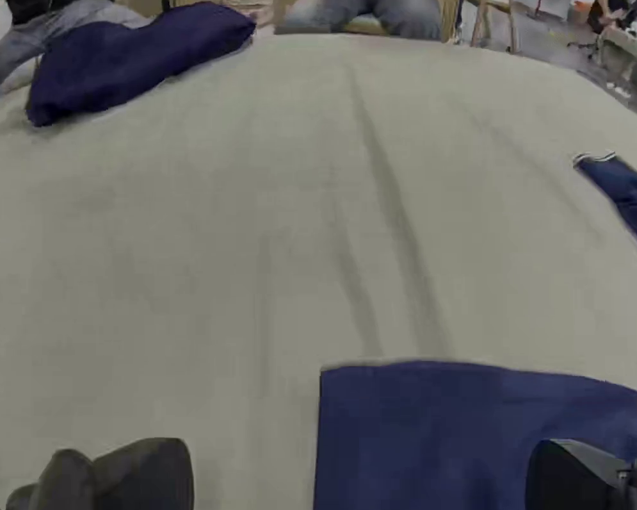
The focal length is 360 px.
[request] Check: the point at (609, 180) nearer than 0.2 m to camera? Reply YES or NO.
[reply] NO.
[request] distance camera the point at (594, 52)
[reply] Roughly 2.940 m.
